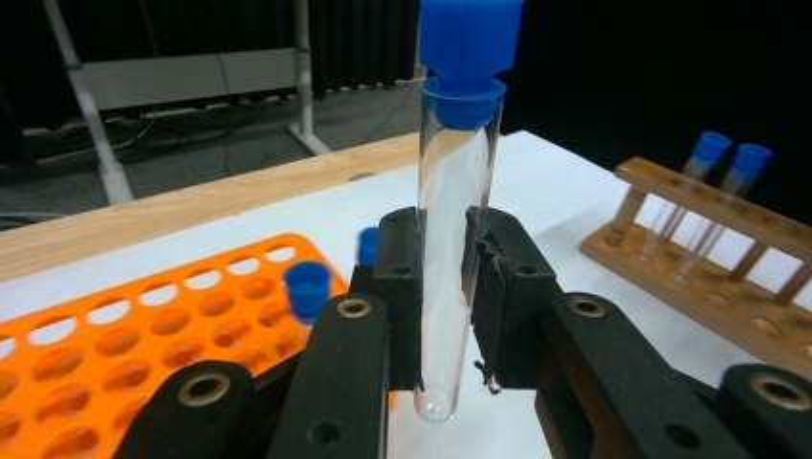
Out of the orange rack near <90, 352> and the blue cap near <309, 272>, the one further from the camera is the orange rack.
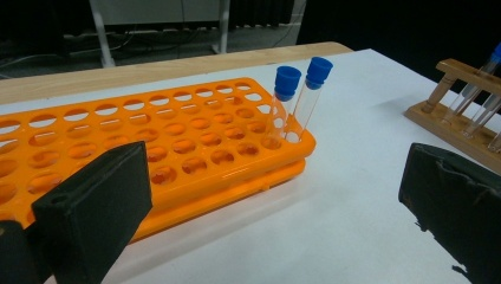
Out of the test tube near <320, 66> and the wooden rack near <424, 113>, the one further from the camera is the wooden rack.
